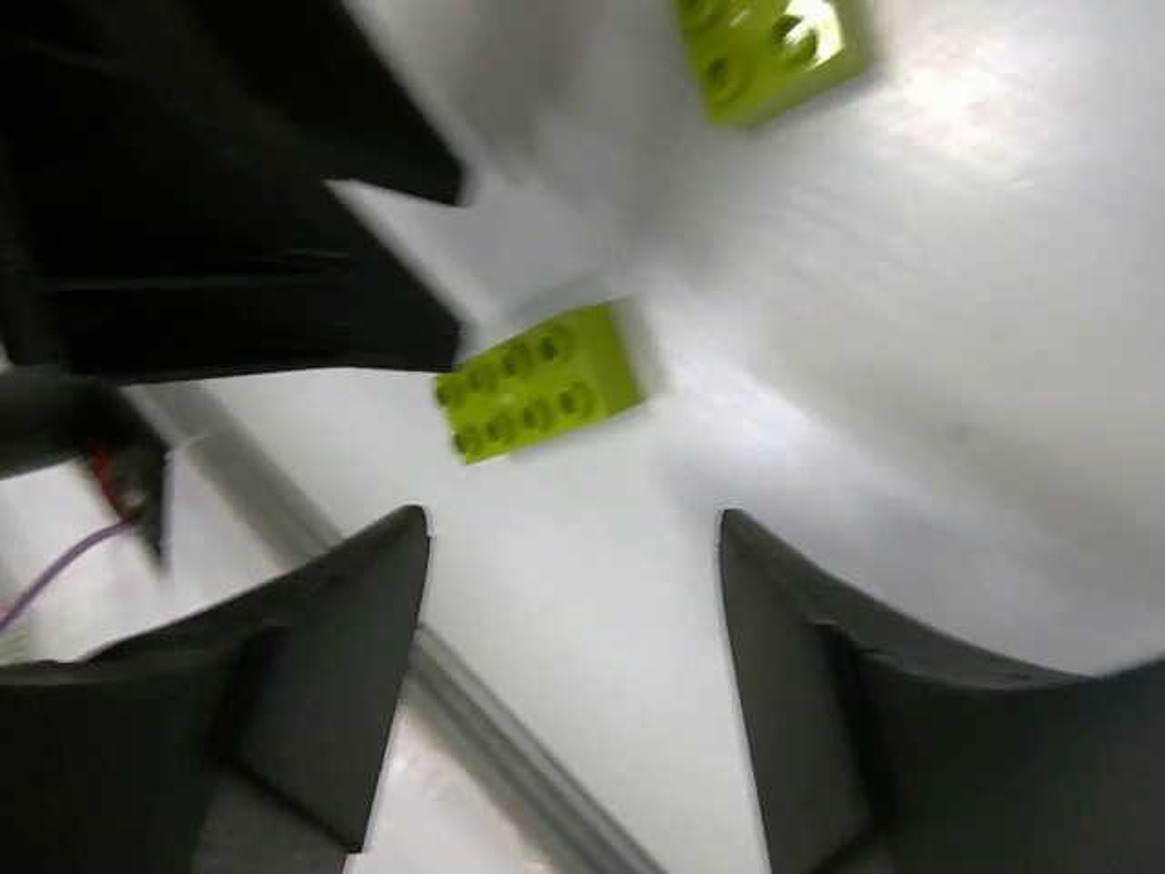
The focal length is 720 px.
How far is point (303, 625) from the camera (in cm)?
8.8
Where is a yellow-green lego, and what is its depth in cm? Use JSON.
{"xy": [559, 377], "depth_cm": 20.1}
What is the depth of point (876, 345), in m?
0.167
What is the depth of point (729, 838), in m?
0.236
